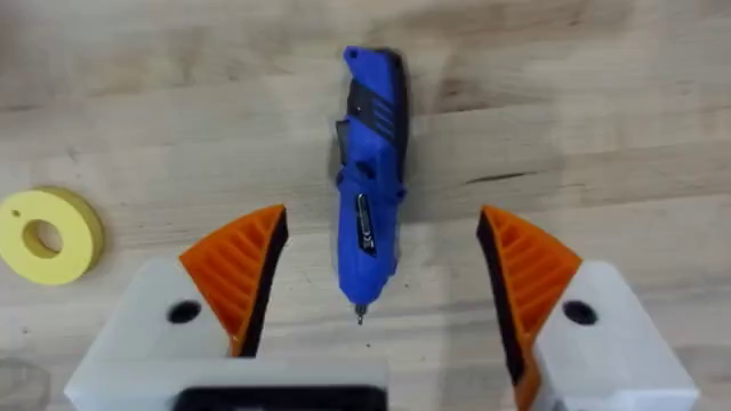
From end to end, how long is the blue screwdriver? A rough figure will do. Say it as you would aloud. nineteen centimetres
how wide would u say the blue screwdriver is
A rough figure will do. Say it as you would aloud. five centimetres
